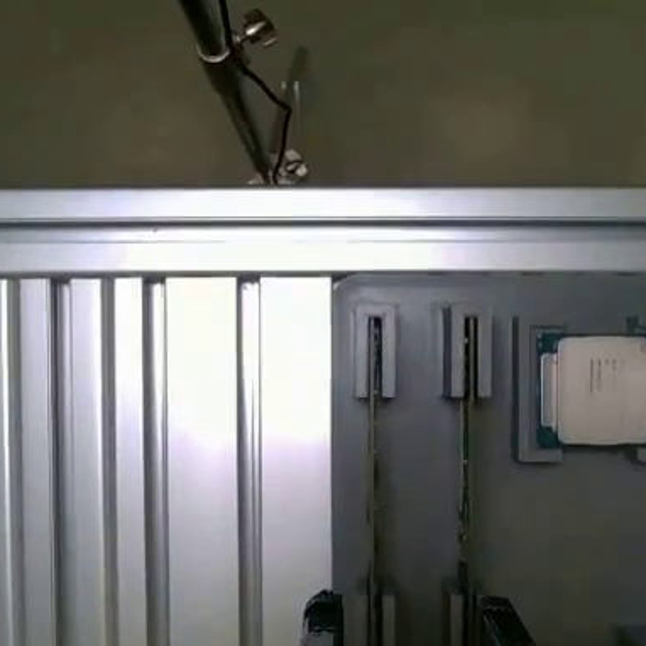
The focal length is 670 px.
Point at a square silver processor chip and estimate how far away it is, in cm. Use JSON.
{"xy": [604, 381], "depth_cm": 25.5}
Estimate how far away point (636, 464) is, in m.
0.270
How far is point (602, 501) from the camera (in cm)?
27.0
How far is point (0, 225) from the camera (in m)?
0.280
